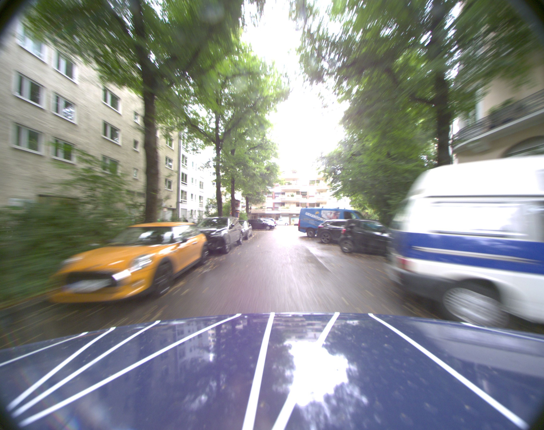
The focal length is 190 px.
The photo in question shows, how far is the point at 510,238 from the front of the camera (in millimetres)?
2370

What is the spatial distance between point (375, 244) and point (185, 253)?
7.01m

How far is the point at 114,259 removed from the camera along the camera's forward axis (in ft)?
12.0

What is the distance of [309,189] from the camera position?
46453mm

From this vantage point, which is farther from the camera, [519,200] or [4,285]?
[4,285]

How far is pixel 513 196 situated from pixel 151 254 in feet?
19.5

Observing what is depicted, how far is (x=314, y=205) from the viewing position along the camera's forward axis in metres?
53.3

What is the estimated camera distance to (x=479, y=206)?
102 inches

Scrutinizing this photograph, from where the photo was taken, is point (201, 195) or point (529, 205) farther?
point (201, 195)

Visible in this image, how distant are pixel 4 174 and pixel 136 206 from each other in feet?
18.7

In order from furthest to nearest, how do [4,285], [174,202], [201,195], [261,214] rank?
[261,214], [201,195], [174,202], [4,285]

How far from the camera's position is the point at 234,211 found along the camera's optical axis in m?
24.9

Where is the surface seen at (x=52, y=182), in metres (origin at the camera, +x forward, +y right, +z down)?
(11.79, -13.59, -2.16)

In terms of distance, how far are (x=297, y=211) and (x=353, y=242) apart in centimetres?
3891

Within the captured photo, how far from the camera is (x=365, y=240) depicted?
7815 mm

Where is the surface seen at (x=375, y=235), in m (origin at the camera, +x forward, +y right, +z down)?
(7.76, 4.17, 0.75)

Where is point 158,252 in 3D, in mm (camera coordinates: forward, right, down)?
(4171, -2506, 765)

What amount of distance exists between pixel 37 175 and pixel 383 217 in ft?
72.0

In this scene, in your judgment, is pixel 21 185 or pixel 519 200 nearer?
pixel 519 200

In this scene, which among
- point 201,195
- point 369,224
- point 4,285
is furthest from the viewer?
point 201,195

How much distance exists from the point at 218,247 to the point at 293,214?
165ft

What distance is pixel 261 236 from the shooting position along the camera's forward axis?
17296 mm

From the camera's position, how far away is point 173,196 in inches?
1003
